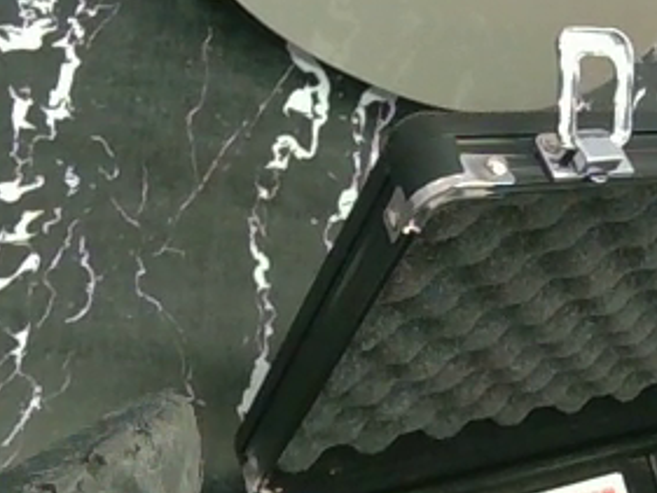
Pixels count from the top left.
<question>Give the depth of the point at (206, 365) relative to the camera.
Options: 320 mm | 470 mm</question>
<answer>470 mm</answer>
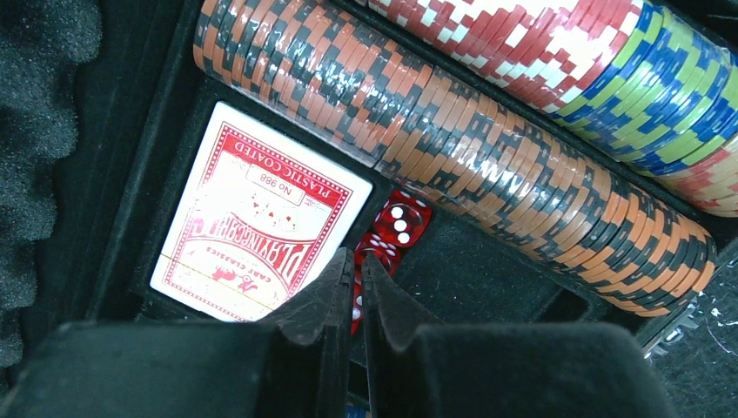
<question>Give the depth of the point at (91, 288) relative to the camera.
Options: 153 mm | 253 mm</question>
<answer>153 mm</answer>
